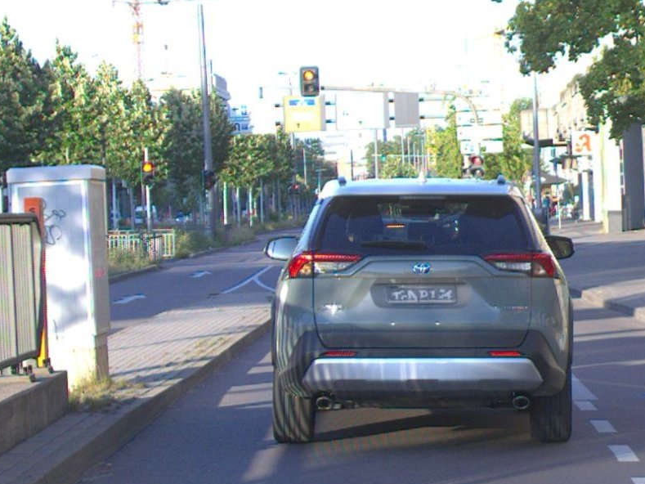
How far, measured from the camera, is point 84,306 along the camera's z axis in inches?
840

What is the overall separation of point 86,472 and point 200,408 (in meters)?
6.57

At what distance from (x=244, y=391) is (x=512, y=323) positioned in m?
8.12

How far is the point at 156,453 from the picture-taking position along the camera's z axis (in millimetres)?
17647

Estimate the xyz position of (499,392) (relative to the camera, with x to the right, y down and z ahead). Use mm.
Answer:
(1018, 865, 16110)

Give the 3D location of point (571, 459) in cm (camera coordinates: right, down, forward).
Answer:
(152, 132, 1707)

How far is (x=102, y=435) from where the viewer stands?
17326 millimetres

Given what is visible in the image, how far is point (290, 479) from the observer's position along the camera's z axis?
16.0 m

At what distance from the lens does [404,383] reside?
634 inches

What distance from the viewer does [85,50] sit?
7666cm

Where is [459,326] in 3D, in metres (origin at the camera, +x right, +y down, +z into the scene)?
(0.79, 0.49, 16.18)

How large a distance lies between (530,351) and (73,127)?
50.9m

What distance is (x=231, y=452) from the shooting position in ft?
58.2

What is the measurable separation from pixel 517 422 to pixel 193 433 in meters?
3.28

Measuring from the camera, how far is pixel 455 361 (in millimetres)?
16164

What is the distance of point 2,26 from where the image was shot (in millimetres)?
56745
